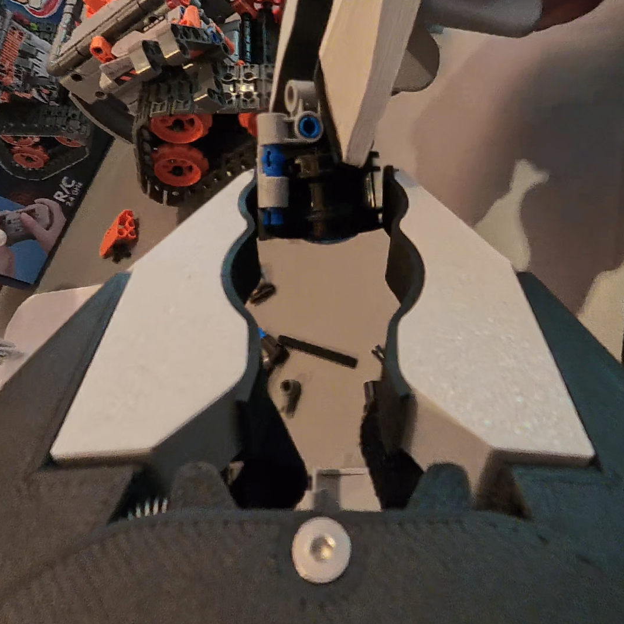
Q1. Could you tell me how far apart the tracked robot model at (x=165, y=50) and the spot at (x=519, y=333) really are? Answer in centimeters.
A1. 17.8 cm.

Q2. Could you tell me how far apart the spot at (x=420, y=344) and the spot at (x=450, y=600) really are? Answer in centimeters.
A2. 3.6 cm.

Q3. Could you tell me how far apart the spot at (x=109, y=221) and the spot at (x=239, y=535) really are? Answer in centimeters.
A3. 38.5 cm.

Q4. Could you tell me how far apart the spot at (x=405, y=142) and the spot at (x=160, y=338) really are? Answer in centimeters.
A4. 20.6 cm.

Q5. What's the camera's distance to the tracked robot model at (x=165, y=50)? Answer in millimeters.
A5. 180 mm.

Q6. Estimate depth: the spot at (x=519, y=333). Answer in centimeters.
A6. 8.1 cm.

